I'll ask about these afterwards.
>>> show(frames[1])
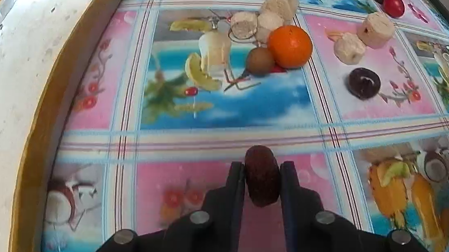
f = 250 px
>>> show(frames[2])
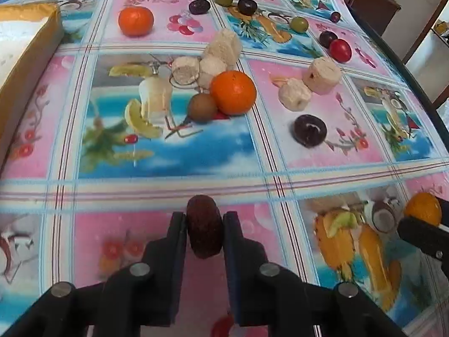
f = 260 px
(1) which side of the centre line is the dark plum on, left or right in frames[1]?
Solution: Right.
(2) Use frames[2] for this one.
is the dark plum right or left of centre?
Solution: Right.
